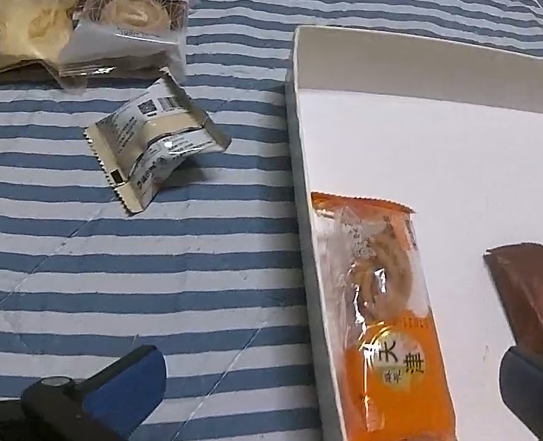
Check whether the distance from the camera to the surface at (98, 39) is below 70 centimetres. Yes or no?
Yes.
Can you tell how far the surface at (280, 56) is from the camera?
About 34.8 centimetres.
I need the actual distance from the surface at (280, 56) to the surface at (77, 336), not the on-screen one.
I'd say 23.2 centimetres.
